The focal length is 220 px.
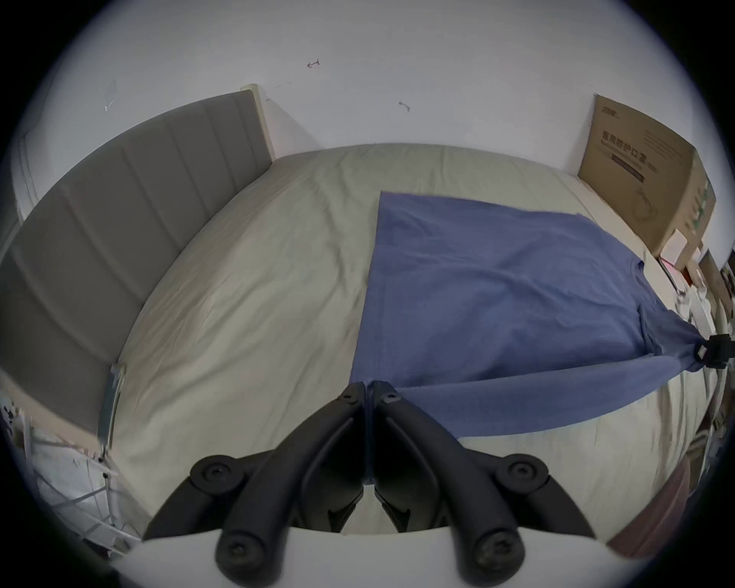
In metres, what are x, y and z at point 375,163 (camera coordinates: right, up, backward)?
(0.024, 0.390, -0.569)

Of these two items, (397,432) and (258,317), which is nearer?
(397,432)

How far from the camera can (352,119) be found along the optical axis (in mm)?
686

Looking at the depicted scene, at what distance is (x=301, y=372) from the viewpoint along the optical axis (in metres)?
0.210

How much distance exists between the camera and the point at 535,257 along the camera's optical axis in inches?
10.80

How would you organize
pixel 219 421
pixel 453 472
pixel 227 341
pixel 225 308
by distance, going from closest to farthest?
pixel 453 472 < pixel 219 421 < pixel 227 341 < pixel 225 308

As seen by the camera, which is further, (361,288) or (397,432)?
(361,288)

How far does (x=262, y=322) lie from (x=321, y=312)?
7.8 centimetres

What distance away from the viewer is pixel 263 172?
713 mm

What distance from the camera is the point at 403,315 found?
237mm

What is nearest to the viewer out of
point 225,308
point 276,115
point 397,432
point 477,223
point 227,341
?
point 397,432

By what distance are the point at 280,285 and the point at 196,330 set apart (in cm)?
14.6

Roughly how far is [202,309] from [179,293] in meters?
0.102

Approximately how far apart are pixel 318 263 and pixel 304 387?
17.6 centimetres

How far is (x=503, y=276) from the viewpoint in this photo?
0.254m

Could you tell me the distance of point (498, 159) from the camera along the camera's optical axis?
61.0 cm

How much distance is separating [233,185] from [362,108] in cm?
56.4

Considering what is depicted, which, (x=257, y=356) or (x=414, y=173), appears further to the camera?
(x=414, y=173)

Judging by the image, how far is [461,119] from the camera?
62.6 centimetres

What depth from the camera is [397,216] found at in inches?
13.87

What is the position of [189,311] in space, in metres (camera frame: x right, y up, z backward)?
(-0.287, -0.027, -0.275)

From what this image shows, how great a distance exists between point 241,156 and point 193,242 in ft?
1.245

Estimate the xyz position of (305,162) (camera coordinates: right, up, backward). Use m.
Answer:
(-0.221, 0.475, -0.665)
